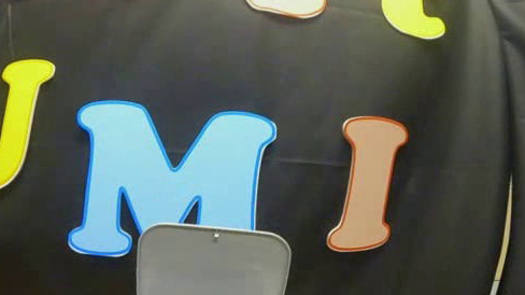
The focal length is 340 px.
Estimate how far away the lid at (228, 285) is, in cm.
42.7
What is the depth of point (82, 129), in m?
0.549
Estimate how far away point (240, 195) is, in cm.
57.5
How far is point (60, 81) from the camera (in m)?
0.550
